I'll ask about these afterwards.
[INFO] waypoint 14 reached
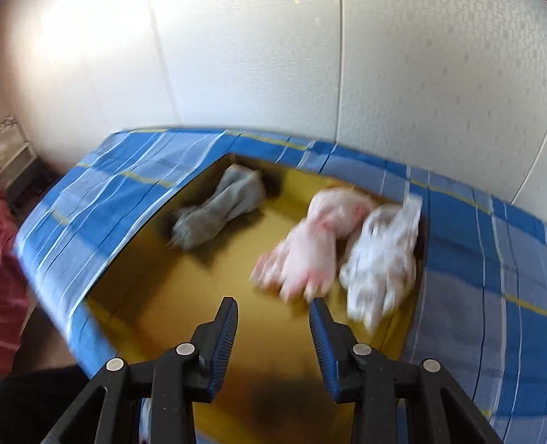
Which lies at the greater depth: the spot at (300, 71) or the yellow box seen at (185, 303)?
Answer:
The spot at (300, 71).
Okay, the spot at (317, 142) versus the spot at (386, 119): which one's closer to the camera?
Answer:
The spot at (386, 119).
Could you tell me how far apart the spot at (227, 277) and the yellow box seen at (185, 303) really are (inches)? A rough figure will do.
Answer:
2 inches.
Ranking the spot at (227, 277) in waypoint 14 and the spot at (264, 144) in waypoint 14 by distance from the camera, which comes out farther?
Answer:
The spot at (264, 144) in waypoint 14.
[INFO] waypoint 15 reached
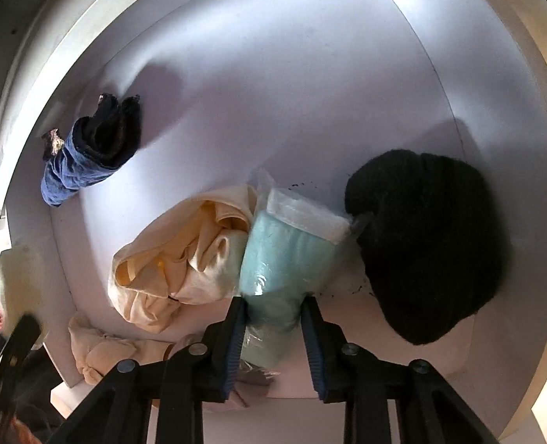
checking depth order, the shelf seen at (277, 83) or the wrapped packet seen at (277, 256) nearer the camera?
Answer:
The wrapped packet.
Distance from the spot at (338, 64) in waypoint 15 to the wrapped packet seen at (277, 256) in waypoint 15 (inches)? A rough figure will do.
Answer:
4 inches.
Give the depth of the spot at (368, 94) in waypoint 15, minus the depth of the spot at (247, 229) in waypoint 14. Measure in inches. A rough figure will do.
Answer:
-7 inches.
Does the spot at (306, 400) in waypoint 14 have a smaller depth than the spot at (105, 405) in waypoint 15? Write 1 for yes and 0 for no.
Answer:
0
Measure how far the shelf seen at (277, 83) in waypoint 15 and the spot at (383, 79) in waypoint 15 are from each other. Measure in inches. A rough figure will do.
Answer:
2 inches.
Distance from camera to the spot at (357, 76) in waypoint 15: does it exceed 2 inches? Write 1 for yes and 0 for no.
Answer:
1
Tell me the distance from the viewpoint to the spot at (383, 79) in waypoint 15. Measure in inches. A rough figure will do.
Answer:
4 inches.
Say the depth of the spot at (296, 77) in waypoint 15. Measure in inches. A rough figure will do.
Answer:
5 inches.
